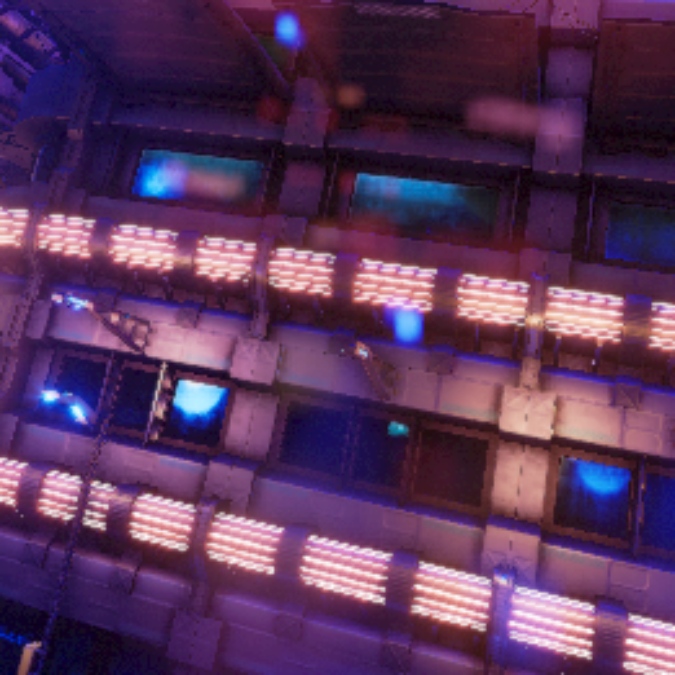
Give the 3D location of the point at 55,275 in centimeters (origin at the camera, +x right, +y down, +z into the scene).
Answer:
(-594, -141, 1754)

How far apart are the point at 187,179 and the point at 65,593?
8189mm

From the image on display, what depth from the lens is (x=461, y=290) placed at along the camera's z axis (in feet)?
47.4

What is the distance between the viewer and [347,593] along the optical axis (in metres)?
14.5

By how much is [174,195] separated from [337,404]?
5781 mm

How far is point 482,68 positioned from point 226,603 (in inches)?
402

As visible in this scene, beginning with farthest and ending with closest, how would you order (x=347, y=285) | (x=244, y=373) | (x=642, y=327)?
(x=244, y=373), (x=347, y=285), (x=642, y=327)

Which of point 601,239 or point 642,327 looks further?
point 601,239

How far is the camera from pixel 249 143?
16979mm

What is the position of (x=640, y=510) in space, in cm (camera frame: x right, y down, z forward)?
(491, 264, 1437)

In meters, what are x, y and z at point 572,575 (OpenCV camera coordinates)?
(3.76, 3.61, 14.38)

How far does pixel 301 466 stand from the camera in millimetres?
16287

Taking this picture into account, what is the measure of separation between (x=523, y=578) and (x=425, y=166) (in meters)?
7.41

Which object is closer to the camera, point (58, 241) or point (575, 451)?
point (575, 451)

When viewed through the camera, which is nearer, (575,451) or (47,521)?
(575,451)

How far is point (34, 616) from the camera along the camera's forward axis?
17256 mm

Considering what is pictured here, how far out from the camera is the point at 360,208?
1674 cm

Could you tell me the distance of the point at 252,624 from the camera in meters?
15.5

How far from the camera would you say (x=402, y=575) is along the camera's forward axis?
1409 centimetres

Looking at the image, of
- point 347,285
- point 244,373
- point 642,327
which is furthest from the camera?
point 244,373

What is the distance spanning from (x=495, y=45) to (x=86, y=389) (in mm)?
10782

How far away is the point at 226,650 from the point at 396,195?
8.66m

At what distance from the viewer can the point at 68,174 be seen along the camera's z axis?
17313 millimetres
